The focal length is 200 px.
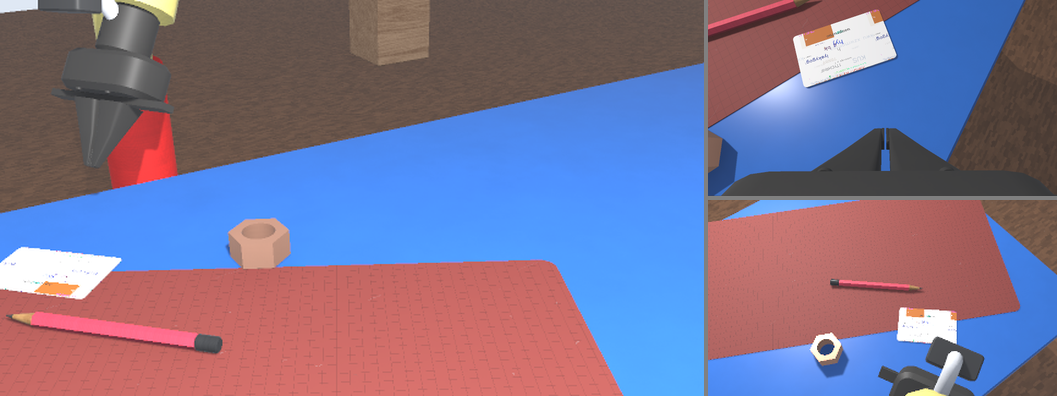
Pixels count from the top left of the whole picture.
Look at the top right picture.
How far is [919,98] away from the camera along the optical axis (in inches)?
6.49

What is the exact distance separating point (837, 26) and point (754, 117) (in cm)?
11.0

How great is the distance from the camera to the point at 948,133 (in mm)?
156

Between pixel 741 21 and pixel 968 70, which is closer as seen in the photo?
pixel 968 70

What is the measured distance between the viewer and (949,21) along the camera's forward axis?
182 millimetres

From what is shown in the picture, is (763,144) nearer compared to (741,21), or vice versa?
(763,144)

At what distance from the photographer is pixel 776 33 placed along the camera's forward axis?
7.55 inches

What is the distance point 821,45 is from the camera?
7.22 inches

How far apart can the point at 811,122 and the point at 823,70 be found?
0.046 meters

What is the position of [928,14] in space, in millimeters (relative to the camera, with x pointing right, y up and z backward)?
(44, 78, -185)

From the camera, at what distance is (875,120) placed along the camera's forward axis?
6.40 inches

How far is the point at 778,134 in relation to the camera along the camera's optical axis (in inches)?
6.53

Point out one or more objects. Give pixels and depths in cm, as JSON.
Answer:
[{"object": "pencil", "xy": [753, 16], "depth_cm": 18.9}, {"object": "card", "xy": [843, 48], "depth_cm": 18.1}]

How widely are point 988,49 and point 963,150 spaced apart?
2.086 ft

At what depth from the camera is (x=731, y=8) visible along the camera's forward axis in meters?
0.204

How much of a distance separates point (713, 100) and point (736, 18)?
0.080 metres

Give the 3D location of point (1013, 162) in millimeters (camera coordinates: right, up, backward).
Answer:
(462, -230, -702)
